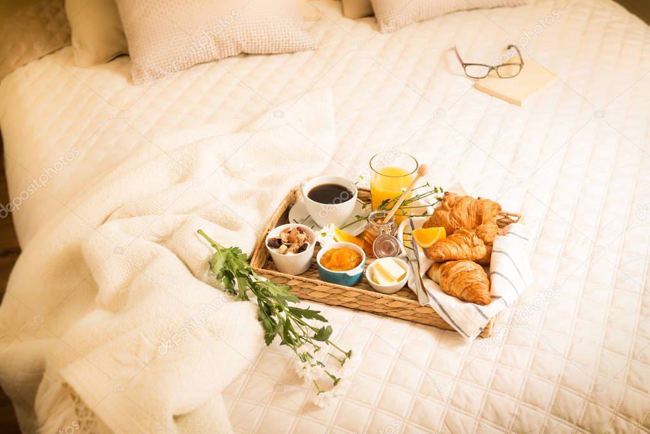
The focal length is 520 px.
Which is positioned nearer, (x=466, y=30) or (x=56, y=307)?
(x=56, y=307)

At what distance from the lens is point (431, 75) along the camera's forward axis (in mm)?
1857

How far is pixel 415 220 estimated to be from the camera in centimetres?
121

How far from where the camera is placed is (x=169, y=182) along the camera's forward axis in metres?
1.37

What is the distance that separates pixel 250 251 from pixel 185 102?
83cm

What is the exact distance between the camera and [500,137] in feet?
5.13

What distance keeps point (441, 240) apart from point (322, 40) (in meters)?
1.29

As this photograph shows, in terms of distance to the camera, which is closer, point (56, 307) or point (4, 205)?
point (56, 307)

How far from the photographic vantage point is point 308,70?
1.91m

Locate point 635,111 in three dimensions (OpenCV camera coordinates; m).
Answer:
(0.98, -0.34, 1.64)

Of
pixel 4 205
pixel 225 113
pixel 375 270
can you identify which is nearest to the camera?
pixel 375 270

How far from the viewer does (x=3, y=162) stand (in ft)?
8.56

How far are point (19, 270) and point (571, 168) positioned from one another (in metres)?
1.46

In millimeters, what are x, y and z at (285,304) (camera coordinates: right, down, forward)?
(-77, 171, 1009)

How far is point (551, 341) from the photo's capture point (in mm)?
1002

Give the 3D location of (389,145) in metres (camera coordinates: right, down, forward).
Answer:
(0.19, -0.22, 1.56)

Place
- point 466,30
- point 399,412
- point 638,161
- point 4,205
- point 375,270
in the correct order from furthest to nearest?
point 4,205
point 466,30
point 638,161
point 375,270
point 399,412

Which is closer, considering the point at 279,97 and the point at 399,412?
the point at 399,412

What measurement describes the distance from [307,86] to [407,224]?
32.7 inches

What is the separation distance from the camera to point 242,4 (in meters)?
1.88

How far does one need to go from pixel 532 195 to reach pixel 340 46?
3.39 feet

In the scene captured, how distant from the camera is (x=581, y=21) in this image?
207cm

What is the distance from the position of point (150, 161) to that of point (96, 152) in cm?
34
